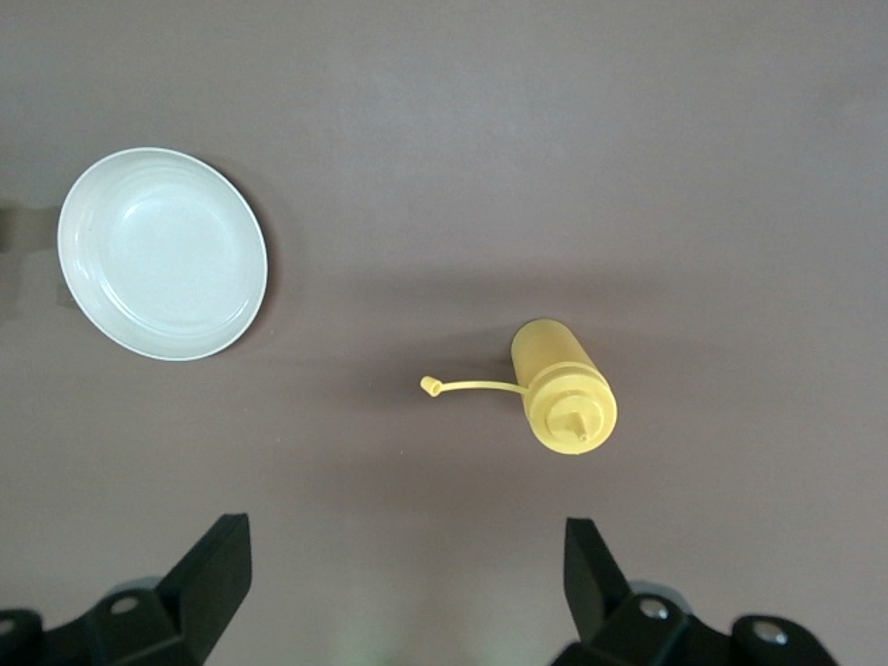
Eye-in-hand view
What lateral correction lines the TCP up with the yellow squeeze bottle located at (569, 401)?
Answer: Right 9.1 centimetres.
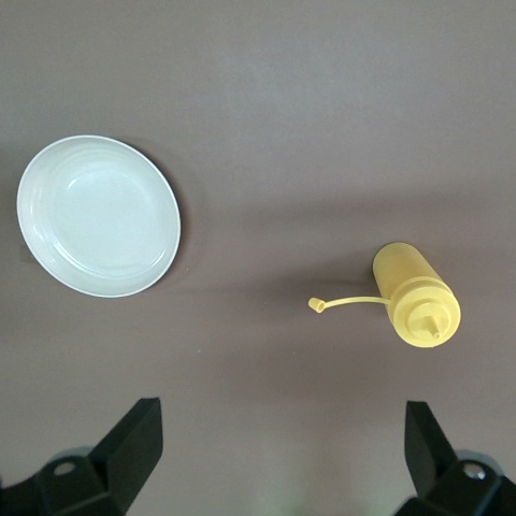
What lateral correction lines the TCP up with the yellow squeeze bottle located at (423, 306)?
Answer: Right 10.3 centimetres.
